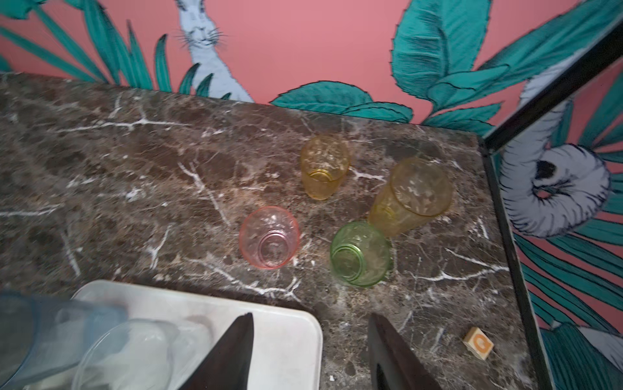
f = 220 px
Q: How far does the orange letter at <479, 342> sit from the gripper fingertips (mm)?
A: About 391 mm.
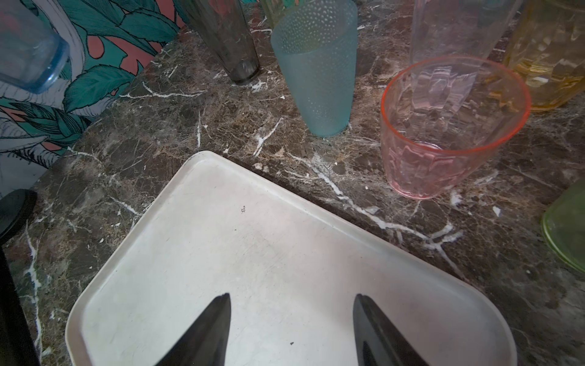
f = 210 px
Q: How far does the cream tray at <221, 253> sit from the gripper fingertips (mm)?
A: About 167 mm.
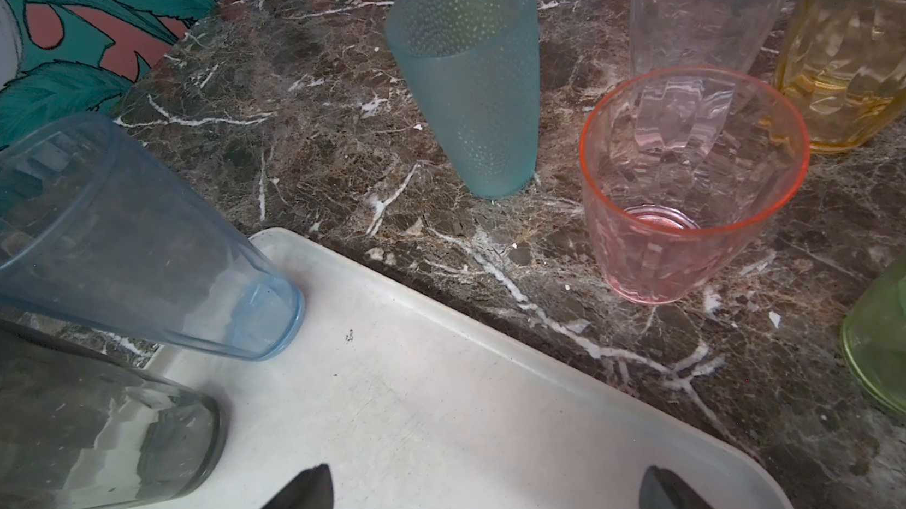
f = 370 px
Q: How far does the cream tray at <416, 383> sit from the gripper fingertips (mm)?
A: About 137 mm.
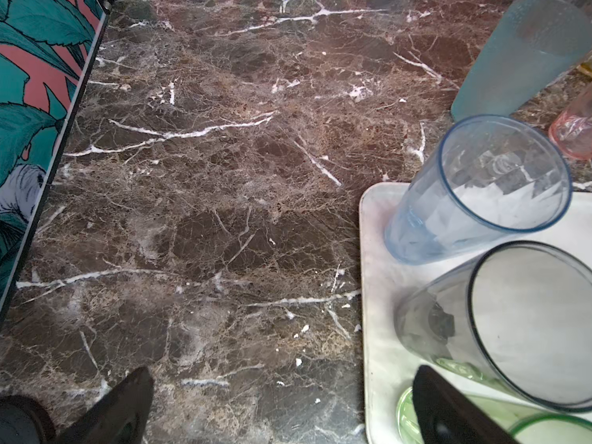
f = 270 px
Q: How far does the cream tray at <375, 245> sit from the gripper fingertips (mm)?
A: About 239 mm.
